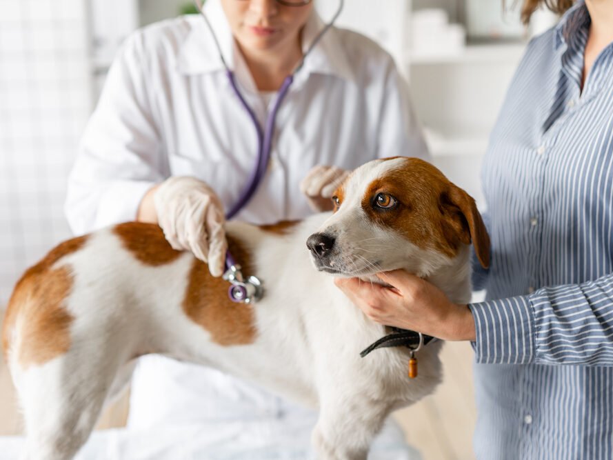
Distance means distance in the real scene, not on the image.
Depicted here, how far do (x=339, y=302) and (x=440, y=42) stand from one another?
2.38 m

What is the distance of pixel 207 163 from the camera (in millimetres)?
1472

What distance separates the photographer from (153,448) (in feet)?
4.68

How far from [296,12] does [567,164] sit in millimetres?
619

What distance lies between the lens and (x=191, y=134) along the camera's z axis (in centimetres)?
150

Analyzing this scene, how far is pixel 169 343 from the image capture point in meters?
1.20

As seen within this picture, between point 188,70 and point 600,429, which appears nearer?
point 600,429

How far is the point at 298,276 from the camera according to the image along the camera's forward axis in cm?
118

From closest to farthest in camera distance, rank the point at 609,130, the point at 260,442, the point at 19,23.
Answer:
the point at 609,130 → the point at 260,442 → the point at 19,23

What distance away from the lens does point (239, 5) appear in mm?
1359

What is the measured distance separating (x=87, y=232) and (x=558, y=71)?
0.99m

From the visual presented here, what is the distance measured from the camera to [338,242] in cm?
96

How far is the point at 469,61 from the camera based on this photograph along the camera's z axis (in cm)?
340

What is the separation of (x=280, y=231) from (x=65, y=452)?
501 millimetres

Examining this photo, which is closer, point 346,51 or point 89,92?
point 346,51

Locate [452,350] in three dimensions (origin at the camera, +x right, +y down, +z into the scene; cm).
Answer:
(68, 56, 328)

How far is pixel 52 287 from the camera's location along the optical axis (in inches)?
45.2

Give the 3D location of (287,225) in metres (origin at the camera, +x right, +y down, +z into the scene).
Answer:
(-0.03, -0.01, 1.24)

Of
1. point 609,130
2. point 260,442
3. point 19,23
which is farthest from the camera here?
point 19,23

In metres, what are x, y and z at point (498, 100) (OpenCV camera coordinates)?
(0.98, -0.66, 3.57)

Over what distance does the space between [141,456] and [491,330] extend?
2.58ft

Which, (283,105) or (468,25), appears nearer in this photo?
(283,105)

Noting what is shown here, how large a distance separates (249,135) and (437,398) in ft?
5.90
